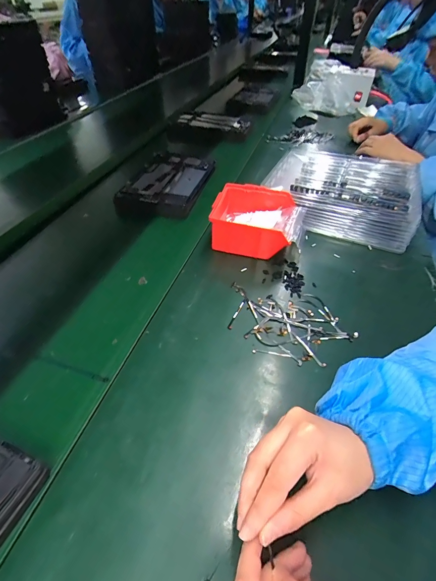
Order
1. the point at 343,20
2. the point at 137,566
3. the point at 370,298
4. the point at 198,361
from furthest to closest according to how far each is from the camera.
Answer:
the point at 343,20 → the point at 370,298 → the point at 198,361 → the point at 137,566

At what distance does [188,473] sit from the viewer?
29.0 cm

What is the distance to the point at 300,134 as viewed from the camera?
0.817 meters

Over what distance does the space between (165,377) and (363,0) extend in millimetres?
1582

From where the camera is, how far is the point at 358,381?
0.283 meters

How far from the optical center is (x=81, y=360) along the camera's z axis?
0.378 meters

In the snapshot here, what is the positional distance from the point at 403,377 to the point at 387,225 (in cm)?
30.8

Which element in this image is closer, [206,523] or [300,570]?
[300,570]

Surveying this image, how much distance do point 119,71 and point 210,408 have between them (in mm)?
1358

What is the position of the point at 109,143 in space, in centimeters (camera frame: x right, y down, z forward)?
(-49.8, -67.1, 140.3)

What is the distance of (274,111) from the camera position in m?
0.880

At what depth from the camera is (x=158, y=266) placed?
496 millimetres

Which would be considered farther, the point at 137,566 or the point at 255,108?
the point at 255,108

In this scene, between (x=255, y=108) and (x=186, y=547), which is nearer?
(x=186, y=547)

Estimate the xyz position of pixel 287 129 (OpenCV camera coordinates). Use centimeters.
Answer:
(18.9, -43.9, 83.5)

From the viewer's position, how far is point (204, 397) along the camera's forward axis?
0.339 metres

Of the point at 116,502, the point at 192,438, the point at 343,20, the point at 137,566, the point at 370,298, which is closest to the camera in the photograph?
the point at 137,566

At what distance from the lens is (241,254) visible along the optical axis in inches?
19.91

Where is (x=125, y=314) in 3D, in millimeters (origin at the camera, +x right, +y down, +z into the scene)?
(-132, 35, 438)

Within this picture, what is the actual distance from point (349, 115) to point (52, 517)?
1099 mm

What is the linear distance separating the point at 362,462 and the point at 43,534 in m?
0.264

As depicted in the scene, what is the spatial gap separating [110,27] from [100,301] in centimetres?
113.8

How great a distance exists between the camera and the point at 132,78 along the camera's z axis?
1217mm
